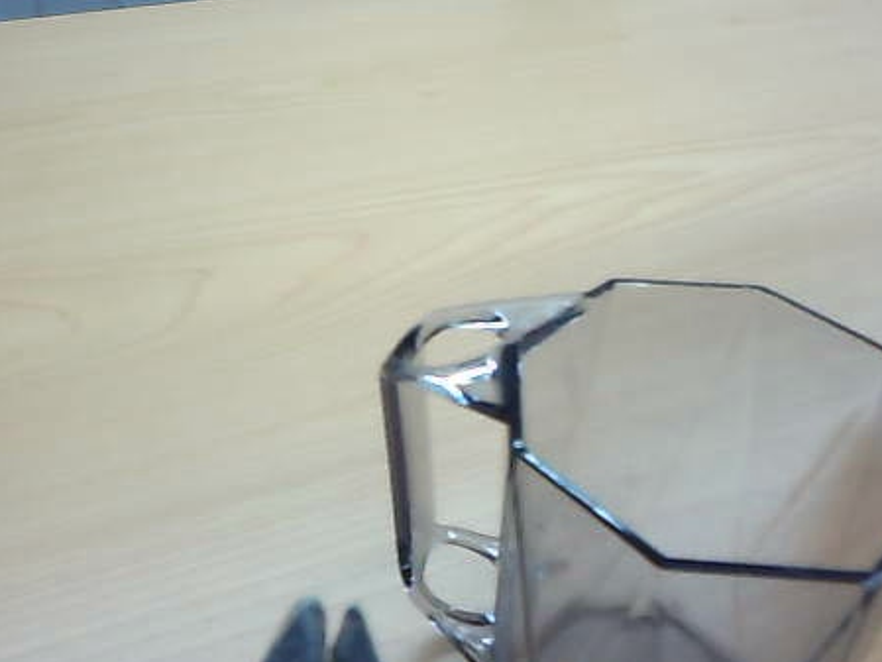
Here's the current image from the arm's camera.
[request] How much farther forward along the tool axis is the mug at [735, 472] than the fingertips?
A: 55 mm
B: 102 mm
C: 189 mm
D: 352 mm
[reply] B
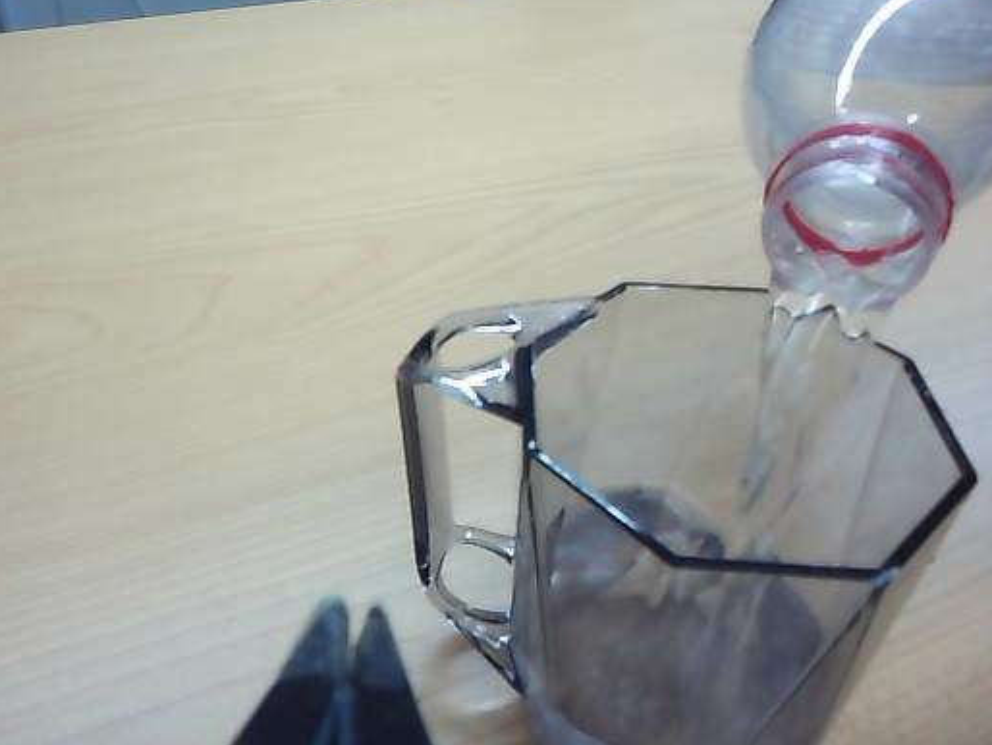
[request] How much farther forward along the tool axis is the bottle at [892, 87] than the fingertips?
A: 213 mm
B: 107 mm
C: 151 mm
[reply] B
